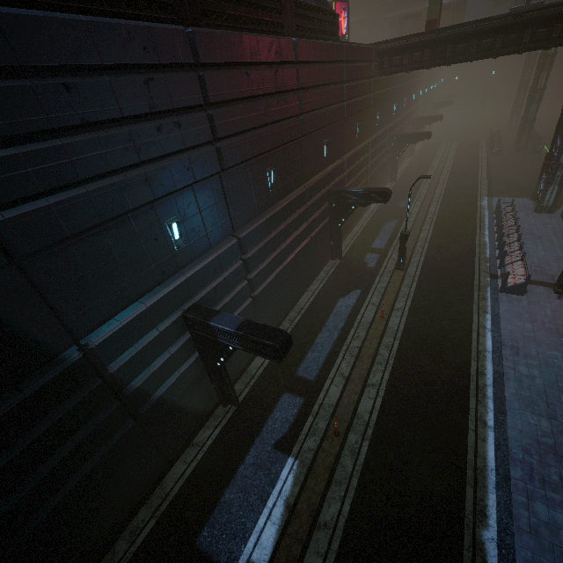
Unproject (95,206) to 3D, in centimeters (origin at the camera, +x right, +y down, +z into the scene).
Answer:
(-407, -164, 615)

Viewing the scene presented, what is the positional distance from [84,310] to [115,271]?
1.12 meters

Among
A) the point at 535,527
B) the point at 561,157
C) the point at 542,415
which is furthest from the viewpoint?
the point at 561,157

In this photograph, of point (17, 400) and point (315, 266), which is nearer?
point (17, 400)

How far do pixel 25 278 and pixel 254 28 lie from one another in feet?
35.8

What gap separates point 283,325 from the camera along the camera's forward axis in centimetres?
1490

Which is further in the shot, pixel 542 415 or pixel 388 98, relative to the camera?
pixel 388 98

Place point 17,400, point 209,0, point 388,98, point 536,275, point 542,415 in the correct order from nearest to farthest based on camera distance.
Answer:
point 17,400 → point 209,0 → point 542,415 → point 536,275 → point 388,98

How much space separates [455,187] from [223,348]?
2919cm

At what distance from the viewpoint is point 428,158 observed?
38.1 m

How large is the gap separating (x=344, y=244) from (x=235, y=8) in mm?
14993

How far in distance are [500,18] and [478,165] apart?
742 inches

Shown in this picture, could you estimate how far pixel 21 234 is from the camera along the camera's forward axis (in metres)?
5.17

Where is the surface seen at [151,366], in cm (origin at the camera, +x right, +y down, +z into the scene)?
(-385, 252, 834)

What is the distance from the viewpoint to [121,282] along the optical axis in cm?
720

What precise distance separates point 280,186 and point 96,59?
317 inches

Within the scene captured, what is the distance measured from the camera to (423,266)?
1756cm

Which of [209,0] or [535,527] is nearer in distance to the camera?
[535,527]

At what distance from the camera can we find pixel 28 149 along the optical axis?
506cm

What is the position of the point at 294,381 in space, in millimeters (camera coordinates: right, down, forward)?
(543, 4248, 11977)

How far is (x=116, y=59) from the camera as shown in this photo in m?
6.00

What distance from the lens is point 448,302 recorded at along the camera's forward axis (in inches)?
577

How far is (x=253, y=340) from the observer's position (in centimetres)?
754
